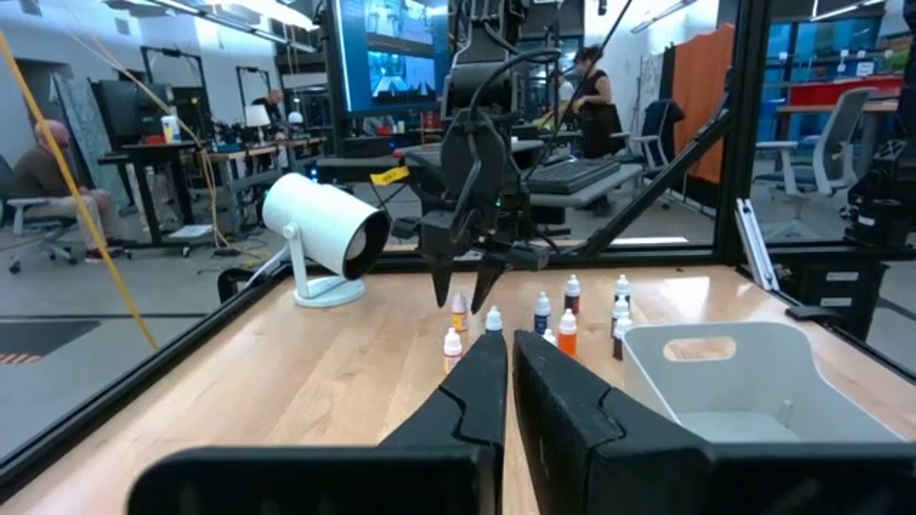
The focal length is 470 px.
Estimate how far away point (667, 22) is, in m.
3.795
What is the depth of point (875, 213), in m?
0.641
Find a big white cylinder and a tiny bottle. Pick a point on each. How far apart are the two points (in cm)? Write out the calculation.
Big white cylinder: at (341, 226), depth ≈ 58.3 cm
Tiny bottle: at (567, 321), depth ≈ 48.7 cm
Offset in the image plane ≈ 28.3 cm
Depth offset = 58.3 − 48.7 = 9.6 cm
Straight-line distance = √(offset in the image plane² + depth offset²) = √(28.3² + 9.6²) = 29.9 cm
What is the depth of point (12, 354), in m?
2.118
